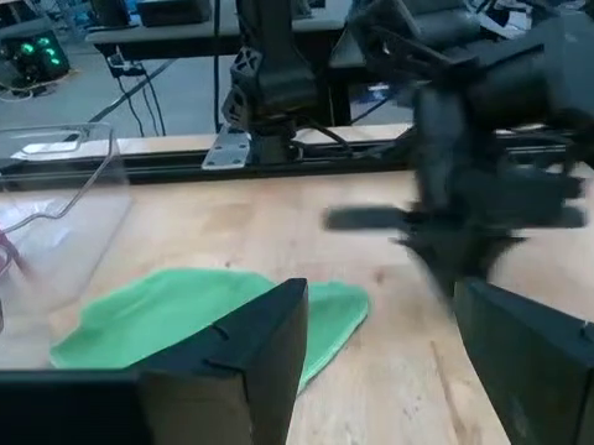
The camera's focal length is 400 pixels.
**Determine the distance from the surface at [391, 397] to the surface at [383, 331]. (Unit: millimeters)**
~55 millimeters

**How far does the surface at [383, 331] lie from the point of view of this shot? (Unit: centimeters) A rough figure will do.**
~30 centimeters

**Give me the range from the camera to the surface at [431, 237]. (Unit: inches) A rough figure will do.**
~10 inches

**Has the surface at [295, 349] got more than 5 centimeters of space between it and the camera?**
yes

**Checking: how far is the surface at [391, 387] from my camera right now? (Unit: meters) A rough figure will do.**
~0.27 meters

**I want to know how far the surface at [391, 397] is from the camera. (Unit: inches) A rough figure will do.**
~10 inches

